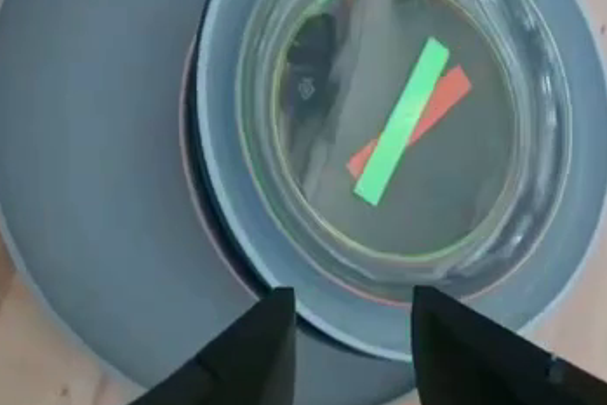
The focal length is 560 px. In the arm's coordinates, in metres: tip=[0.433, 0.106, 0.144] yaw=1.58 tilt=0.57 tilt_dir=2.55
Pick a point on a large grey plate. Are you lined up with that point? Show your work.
Large grey plate: at (86, 122)
Spot straight below the gripper: (210, 286)
Error right in the image ≈ -0.052 m
Error up in the image ≈ 0.063 m
Image right, in the arm's axes = (cos(yaw), sin(yaw)) = (cos(1.58), sin(1.58)) = (-0.009, 1.000)
Image up, in the arm's axes = (-sin(yaw), cos(yaw)) = (-1.000, -0.009)
Move = error right · image right + error up · image up = -0.052 · (-0.009, 1.000) + 0.063 · (-1.000, -0.009) = (-0.063, -0.053) m
Goal = tip + move = (0.433, 0.106) + (-0.063, -0.053) = (0.370, 0.053) m
Distance to move = √((-0.063)² + (-0.053)²) = 0.082 m
Lined up (within 0.02 m)? 0.082 ≥ 0.02, so no
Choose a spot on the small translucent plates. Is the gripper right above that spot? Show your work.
Small translucent plates: at (501, 122)
Spot straight below the gripper: (210, 286)
Error right in the image ≈ 0.122 m
Error up in the image ≈ 0.073 m
Image right, in the arm's axes = (cos(yaw), sin(yaw)) = (cos(1.58), sin(1.58)) = (-0.009, 1.000)
Image up, in the arm's axes = (-sin(yaw), cos(yaw)) = (-1.000, -0.009)
Move = error right · image right + error up · image up = 0.122 · (-0.009, 1.000) + 0.073 · (-1.000, -0.009) = (-0.074, 0.121) m
Goal = tip + move = (0.433, 0.106) + (-0.074, 0.121) = (0.359, 0.227) m
Distance to move = √((-0.074)² + 0.121²) = 0.142 m
Lined up (within 0.02 m)? 0.142 ≥ 0.02, so no
